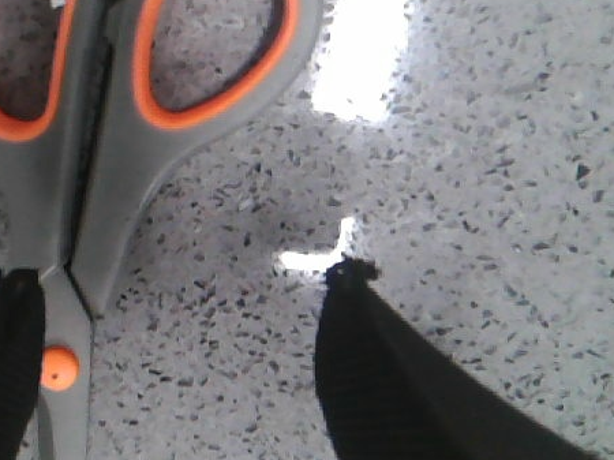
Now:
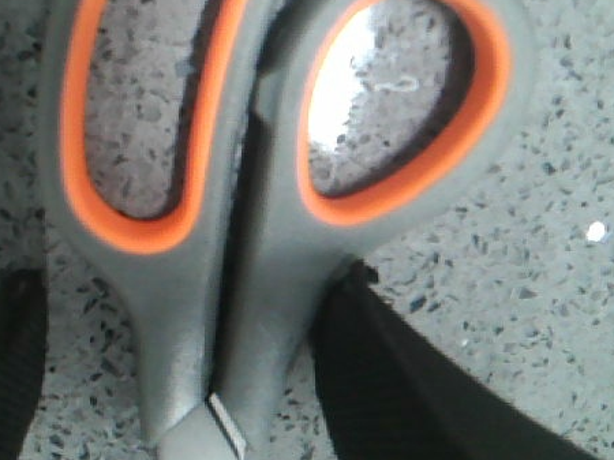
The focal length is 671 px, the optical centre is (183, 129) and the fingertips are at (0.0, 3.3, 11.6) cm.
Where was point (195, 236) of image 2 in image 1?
[54, 130]
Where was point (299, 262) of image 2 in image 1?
[135, 157]
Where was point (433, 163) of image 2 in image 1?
[244, 83]
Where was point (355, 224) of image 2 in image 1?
[179, 129]
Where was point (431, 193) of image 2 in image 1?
[238, 107]
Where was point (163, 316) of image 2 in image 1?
[30, 196]
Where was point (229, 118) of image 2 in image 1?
[81, 36]
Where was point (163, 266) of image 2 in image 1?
[29, 154]
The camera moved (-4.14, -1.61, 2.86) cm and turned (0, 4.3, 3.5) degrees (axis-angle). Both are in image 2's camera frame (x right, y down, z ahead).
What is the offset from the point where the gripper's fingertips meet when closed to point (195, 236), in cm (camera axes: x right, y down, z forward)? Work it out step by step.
Match in image 1: (54, 130)
Lens distortion: small
With the camera's turn undone = (54, 130) rotated by (0, -4.3, -3.5) degrees = (1, 140)
Parallax in x = 1 - 195 = -194 px
Pixels from centre = 1 - 183 = -182 px
Depth = (focal length * move right - pixels from centre * move ahead) / parallax = (671 * (-4.14) - (-182) * 2.86) / (-194) = (-2777.94 - (-520.52)) / (-194) = -2257.42 / (-194) = 11.6 cm
Right of the camera = (x - centre x) * depth / focal length = (195 - 183) * 11.6 / 671 = 0.2 cm
Down from the camera = (y - centre y) * depth / focal length = (236 - 129) * 11.6 / 671 = 1.8 cm
Offset = (right, down, depth) - fingertips = (0.2, 1.8, 11.6) - (0.0, 3.3, 11.6) = (0.2, -1.5, 0.0) cm
Between the fingers? maybe
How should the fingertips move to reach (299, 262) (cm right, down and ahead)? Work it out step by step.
Match in image 1: (135, 157)
Lens distortion: small
With the camera's turn undone = (135, 157) rotated by (0, -4.3, -3.5) degrees = (86, 162)
Parallax in x = 86 - 299 = -213 px
Pixels from centre = 86 - 183 = -97 px
Depth = (focal length * move right - pixels from centre * move ahead) / parallax = (671 * (-4.14) - (-97) * 2.86) / (-213) = (-2777.94 - (-277.42)) / (-213) = -2500.52 / (-213) = 11.7 cm
Right of the camera = (x - centre x) * depth / focal length = (299 - 183) * 11.7 / 671 = 2.0 cm
Down from the camera = (y - centre y) * depth / focal length = (262 - 129) * 11.7 / 671 = 2.3 cm
Offset = (right, down, depth) - fingertips = (2.0, 2.3, 11.7) - (0.0, 3.3, 11.6) = (2.0, -1.0, 0.1) cm
Between the fingers? maybe
